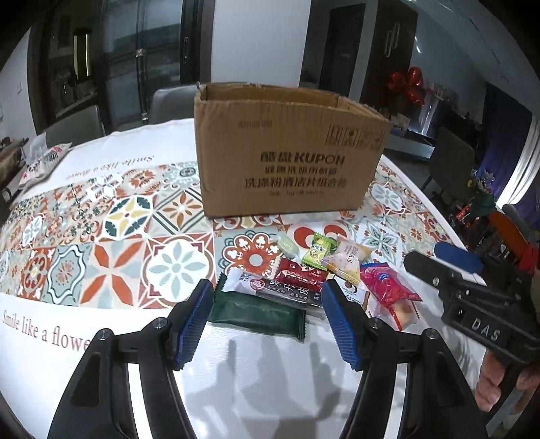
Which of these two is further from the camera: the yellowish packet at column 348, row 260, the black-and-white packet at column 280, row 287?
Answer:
the yellowish packet
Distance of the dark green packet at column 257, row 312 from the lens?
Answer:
0.177 m
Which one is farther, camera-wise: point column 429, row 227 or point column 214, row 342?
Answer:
point column 429, row 227
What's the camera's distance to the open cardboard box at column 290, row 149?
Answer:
0.208 m
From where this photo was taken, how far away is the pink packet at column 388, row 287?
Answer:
0.182 m
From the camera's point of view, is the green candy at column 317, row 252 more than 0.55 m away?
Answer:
no
